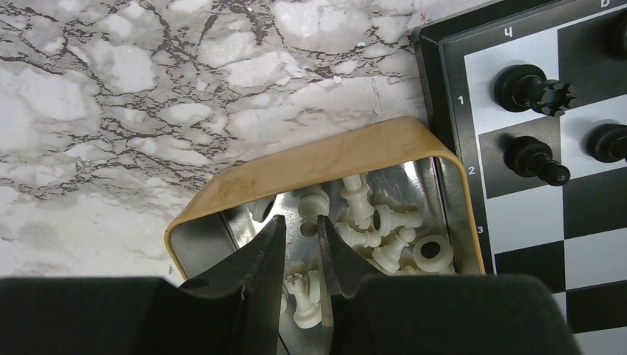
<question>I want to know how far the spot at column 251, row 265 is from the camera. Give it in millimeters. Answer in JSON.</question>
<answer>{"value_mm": 87}</answer>
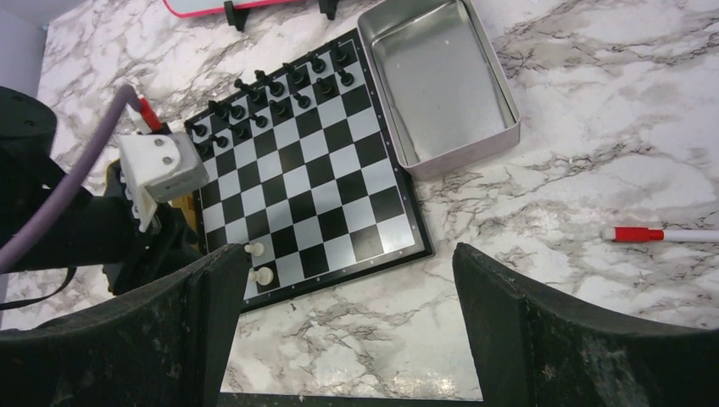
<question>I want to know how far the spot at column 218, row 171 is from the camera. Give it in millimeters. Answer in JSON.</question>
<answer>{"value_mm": 475}</answer>
